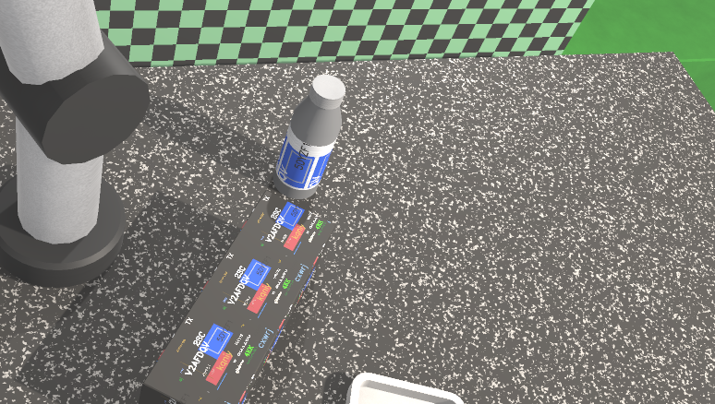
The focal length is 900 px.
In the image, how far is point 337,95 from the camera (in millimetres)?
783

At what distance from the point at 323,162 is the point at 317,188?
5.4cm

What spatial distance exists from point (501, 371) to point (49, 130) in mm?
455

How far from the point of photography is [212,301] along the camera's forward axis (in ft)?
2.304

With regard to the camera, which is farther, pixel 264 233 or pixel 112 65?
pixel 264 233

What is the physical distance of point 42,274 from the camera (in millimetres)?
726

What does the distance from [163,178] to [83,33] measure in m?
0.295

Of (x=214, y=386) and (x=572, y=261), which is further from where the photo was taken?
(x=572, y=261)

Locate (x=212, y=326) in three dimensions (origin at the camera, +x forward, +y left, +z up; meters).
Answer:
(0.689, 0.112, -0.096)

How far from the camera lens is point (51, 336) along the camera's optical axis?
0.721m

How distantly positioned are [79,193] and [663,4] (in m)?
1.851

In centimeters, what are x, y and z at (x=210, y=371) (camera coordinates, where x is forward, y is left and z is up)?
(66.6, 11.0, -12.6)

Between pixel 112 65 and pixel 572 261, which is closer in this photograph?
pixel 112 65

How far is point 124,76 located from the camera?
1.956 feet

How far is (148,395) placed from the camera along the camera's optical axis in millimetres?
656

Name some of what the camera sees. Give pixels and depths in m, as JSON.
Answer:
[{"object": "bottle", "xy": [309, 138], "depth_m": 0.807}]

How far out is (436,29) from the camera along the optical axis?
1.303 metres

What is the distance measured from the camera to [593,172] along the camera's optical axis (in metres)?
1.017
